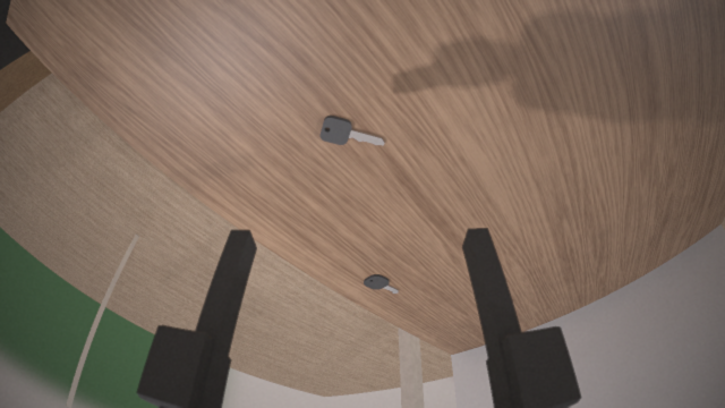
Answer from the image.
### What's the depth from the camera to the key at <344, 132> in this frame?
Somewhere near 8.0 in.

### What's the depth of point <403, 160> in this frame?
Somewhere near 8.8 in.

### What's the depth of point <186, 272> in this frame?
Somewhere near 82.6 in.

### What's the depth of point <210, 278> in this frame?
Somewhere near 83.8 in.

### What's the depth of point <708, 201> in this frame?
Somewhere near 9.5 in.

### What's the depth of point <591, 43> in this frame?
Somewhere near 5.8 in.

